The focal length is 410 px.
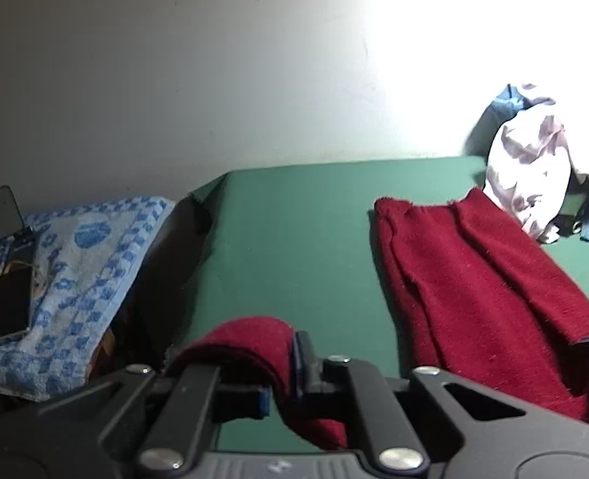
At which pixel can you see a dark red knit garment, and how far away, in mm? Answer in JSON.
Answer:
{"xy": [479, 292], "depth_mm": 433}

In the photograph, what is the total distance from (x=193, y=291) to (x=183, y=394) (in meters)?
0.441

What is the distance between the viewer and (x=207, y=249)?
1.943 feet

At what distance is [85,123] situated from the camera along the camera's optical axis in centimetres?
72.5

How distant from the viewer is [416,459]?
60 mm

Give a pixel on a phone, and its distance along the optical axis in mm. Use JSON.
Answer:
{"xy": [7, 304], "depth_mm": 486}

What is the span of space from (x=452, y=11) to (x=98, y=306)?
79.8cm

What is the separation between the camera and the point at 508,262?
1.602ft

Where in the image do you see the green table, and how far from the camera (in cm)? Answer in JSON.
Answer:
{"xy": [298, 233], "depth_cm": 60.0}

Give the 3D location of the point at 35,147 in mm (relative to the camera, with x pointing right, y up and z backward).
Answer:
(-545, 196, -733)

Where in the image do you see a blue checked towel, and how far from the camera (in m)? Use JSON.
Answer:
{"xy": [89, 272], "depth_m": 0.562}

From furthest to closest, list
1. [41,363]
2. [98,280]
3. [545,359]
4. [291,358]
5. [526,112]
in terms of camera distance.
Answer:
[526,112] → [98,280] → [41,363] → [545,359] → [291,358]

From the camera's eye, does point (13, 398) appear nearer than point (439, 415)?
No

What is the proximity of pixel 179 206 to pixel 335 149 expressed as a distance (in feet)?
1.119

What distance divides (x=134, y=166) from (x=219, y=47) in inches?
11.48

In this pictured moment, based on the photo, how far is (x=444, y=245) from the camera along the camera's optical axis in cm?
51.0

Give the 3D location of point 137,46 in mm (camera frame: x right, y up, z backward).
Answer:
(-288, 356, -665)

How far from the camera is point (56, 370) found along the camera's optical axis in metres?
0.401

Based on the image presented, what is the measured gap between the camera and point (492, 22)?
68.9 cm

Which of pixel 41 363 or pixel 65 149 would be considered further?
pixel 65 149

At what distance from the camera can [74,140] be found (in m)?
0.740
